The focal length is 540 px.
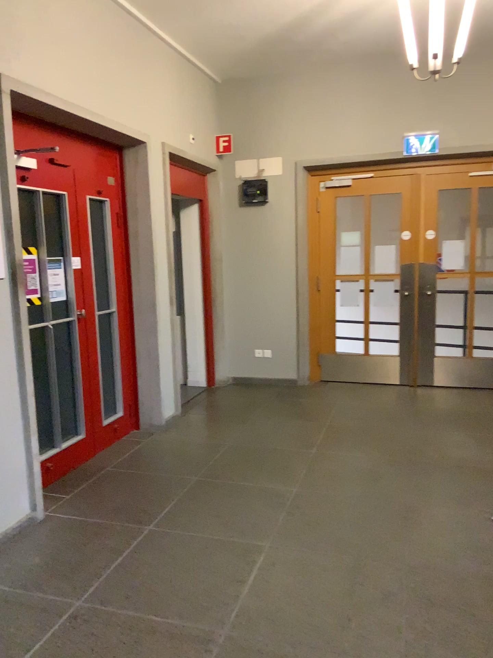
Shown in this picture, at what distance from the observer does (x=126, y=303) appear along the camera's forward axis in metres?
4.57

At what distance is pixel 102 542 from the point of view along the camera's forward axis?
2885mm

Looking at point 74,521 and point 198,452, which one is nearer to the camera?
point 74,521

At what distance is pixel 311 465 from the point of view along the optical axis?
383 centimetres

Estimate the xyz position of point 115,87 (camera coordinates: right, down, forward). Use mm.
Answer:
(-934, -1683, 3908)

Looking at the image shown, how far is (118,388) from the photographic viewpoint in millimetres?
4648

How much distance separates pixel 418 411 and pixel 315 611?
300cm

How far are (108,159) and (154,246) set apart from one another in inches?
30.0

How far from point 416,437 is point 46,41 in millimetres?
3753

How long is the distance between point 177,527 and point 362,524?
102cm

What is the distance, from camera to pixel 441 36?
327cm

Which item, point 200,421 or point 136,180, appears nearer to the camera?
point 136,180

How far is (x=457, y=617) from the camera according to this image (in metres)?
2.23

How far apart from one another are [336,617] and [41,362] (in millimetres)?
2164

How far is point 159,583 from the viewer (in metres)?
2.52

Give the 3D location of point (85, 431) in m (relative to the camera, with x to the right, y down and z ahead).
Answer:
(-1.17, 0.80, 3.96)

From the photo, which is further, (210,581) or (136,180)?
(136,180)

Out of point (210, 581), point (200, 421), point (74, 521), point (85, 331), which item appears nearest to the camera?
point (210, 581)

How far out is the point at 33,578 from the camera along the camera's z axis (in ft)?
8.45

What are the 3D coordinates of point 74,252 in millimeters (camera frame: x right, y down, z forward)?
(-1211, -494, 3852)

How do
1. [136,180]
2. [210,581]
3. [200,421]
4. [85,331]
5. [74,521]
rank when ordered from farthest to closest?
[200,421] > [136,180] > [85,331] > [74,521] > [210,581]

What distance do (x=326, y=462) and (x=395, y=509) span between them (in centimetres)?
78

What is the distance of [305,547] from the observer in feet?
9.10
